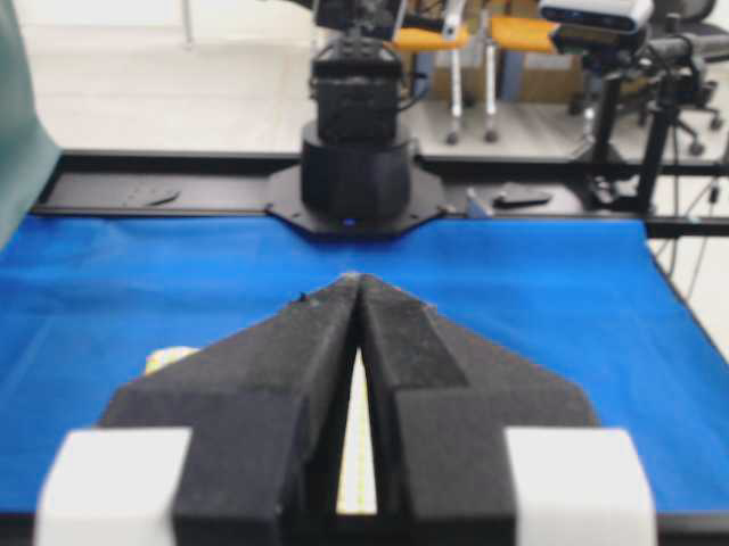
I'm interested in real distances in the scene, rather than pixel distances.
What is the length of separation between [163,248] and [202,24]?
4.317 metres

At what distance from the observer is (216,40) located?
187.24 inches

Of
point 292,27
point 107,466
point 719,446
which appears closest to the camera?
point 107,466

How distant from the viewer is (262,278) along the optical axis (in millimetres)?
681

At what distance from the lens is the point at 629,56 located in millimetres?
726

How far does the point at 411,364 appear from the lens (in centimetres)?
8.9

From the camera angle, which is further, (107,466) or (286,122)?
(286,122)

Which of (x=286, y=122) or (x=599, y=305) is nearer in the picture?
(x=599, y=305)

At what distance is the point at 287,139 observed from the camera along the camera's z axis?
131.38 inches

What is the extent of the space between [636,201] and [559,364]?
29.8cm

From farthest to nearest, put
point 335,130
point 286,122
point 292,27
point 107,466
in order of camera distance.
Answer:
1. point 292,27
2. point 286,122
3. point 335,130
4. point 107,466

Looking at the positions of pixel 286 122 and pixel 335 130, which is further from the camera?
pixel 286 122

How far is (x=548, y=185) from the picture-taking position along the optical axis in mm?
854

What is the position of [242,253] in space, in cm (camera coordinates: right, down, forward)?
(-10.6, -1.5, 71.9)

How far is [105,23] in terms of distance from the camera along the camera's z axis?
4.864 meters

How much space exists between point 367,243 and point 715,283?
1897mm

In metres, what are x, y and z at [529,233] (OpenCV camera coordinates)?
(0.181, -0.035, 0.731)

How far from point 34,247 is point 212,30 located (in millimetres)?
4295

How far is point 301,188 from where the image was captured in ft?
2.500

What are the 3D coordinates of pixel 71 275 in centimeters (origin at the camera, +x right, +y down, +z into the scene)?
(-26.1, 0.7, 68.0)

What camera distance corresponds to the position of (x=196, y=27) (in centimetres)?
469.4

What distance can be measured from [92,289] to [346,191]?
0.256 m

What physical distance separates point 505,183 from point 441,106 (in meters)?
2.867
